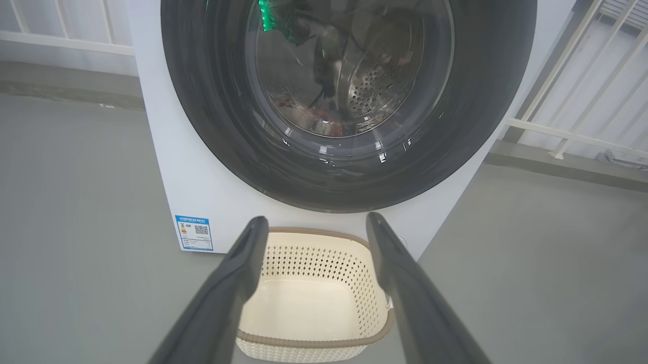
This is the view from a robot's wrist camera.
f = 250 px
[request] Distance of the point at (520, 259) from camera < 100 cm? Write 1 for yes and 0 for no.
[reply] 1
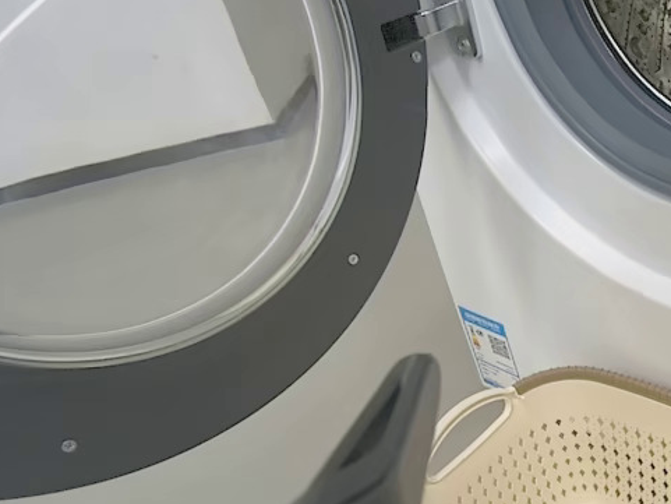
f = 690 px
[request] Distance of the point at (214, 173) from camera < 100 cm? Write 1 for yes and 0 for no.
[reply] 1
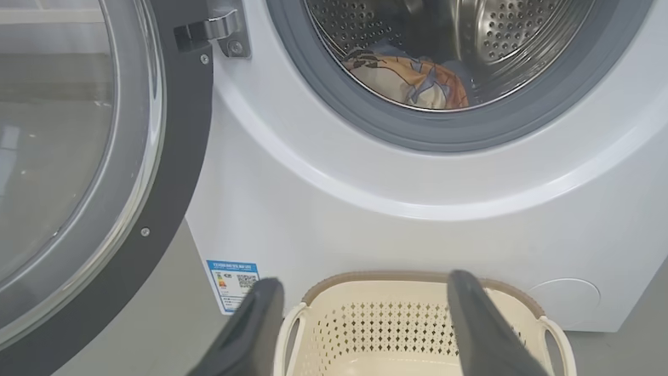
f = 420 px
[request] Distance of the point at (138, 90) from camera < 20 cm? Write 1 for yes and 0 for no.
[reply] 0
